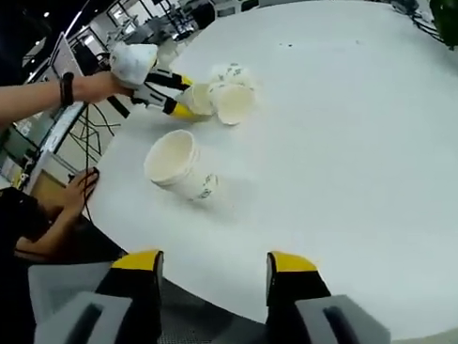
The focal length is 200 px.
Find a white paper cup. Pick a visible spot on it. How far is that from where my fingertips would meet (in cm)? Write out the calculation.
Where the fingertips would meet: at (229, 238), depth ≈ 12.8 cm
White paper cup: at (186, 174), depth ≈ 21.9 cm
Forward = object depth − fingertip depth = 21.9 − 12.8 = 9.1 cm
Right of the fingertips ≈ -4.1 cm
Down from the fingertips ≈ -3.7 cm
Total distance = √(forward² + right² + down²) = √(9.1² + (-4.1)² + (-3.7)²) = 10.6 cm
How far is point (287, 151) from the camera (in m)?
0.28
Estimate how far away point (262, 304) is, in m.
0.18
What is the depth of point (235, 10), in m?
1.62
